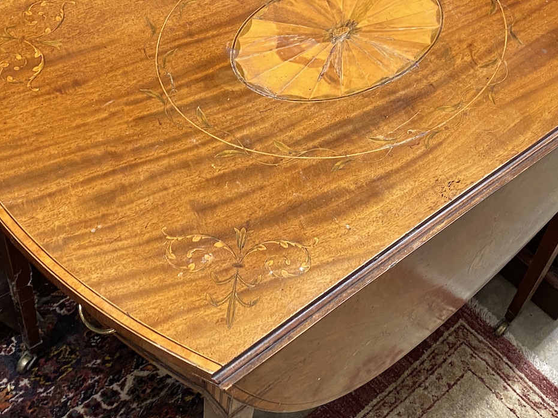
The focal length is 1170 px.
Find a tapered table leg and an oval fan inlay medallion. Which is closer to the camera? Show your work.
Tapered table leg: at (21, 300), depth ≈ 153.9 cm
Oval fan inlay medallion: at (337, 35), depth ≈ 129.0 cm
Comparison: 129.0 < 153.9
Closer to the camera: oval fan inlay medallion
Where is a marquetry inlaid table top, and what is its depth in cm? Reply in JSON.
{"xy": [284, 93], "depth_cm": 122.4}
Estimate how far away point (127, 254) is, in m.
1.073
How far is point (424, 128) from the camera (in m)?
1.212
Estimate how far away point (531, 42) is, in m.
1.313
